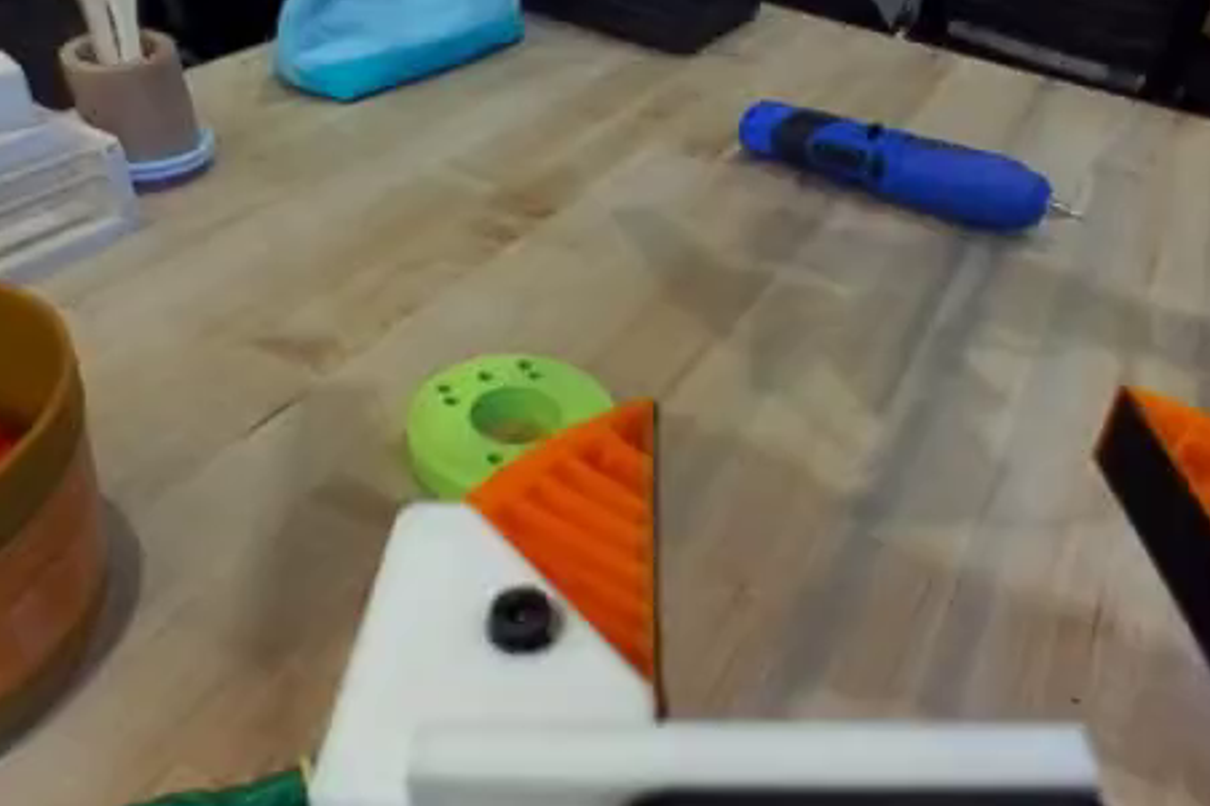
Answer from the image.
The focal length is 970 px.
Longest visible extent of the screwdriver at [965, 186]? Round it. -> Estimated 23 cm.
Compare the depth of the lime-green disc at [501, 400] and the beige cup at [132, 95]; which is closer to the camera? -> the lime-green disc
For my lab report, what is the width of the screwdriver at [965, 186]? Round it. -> I'd estimate 4 cm.
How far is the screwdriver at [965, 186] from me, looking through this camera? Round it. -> I'd say 60 cm.
